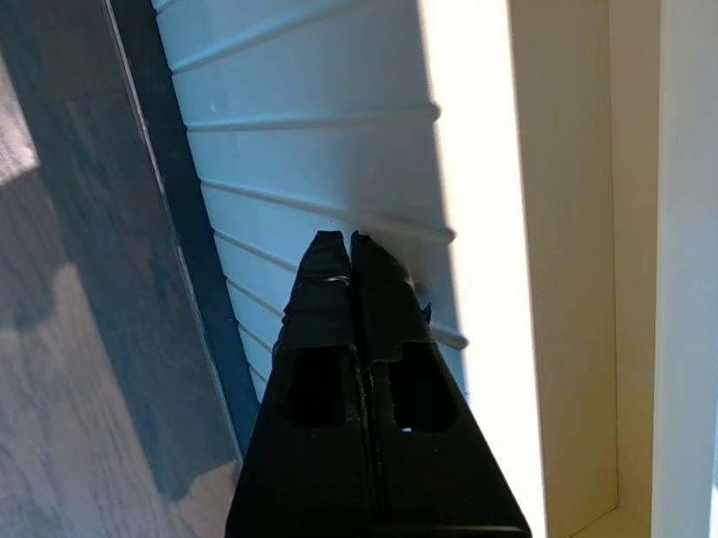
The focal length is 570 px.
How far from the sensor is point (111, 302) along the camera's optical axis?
1.505 ft

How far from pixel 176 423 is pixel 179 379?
45 millimetres

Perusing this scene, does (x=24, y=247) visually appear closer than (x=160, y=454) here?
Yes

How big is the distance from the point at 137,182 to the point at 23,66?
0.12 m

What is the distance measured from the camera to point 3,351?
420 millimetres

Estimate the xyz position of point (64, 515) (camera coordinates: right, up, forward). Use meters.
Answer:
(-0.265, -0.223, 0.472)

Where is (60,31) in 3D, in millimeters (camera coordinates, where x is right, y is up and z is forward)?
(-222, 177, 398)

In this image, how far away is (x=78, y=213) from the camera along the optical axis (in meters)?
0.43

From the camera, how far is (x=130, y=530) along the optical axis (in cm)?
51.0

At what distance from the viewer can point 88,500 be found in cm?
48.2

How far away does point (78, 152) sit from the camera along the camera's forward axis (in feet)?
1.38

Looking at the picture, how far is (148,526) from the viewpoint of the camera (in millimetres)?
519

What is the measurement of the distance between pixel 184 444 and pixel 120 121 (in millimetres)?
302

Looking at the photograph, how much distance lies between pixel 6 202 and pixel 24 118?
65 millimetres

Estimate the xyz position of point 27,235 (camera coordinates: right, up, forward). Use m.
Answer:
(-0.260, 0.026, 0.414)

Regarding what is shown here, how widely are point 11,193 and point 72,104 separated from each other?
8.3 cm

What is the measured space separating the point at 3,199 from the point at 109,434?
22.3 centimetres

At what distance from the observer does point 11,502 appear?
44.6 centimetres

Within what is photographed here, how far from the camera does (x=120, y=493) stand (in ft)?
1.63
